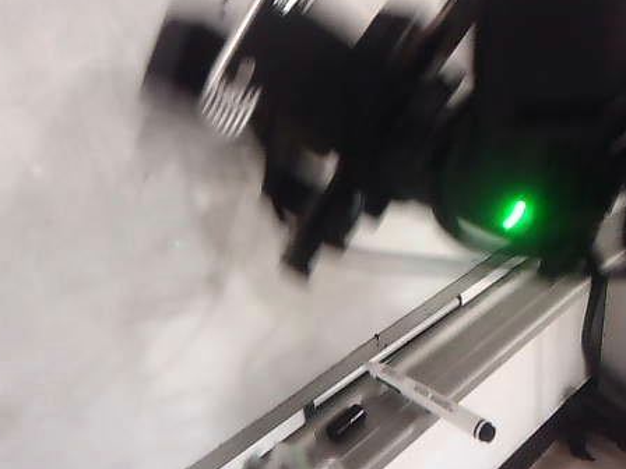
Question: Tell me the distance from the viewpoint to the spot at pixel [410, 434].
Answer: I'd estimate 486 millimeters.

Question: How far does the spot at pixel [452, 293] lie from the point of view of this shot?
Answer: 597 millimeters or so.

Question: The spot at pixel [211, 274]: more than 700 millimeters from the lens or not? True or false?
Answer: false

Question: Who's farther from the camera here, the spot at pixel [277, 387] or the spot at pixel [232, 3]?
Answer: I think the spot at pixel [277, 387].

Question: Report the depth value at the spot at pixel [295, 309].
Answer: The spot at pixel [295, 309] sits about 461 millimeters away.

Question: In three-dimensional space, how far apart are the spot at pixel [410, 434] and the spot at pixel [277, 387]?
Answer: Straight line: 109 millimeters.

Question: Any idea how far the spot at pixel [452, 293] is from the spot at pixel [295, 309]?
Answer: Close to 199 millimeters.

Question: How far back from the lens is the spot at pixel [619, 143]?
Answer: Roughly 211 millimeters from the viewpoint.

